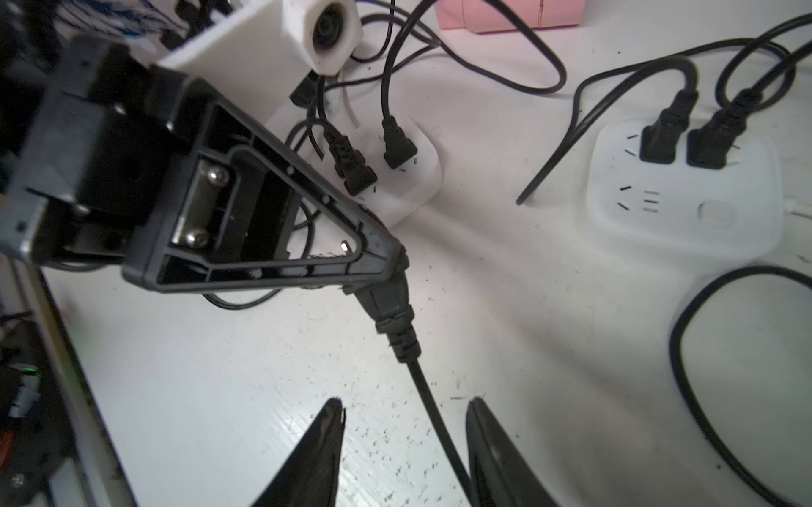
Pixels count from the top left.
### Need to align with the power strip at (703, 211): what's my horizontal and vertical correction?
right 17.7 cm and up 3.2 cm

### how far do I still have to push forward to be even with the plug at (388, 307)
2.5 cm

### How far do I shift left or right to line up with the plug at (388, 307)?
left 0.6 cm

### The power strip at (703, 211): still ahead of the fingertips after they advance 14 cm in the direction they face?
nope

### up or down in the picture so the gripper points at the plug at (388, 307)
up

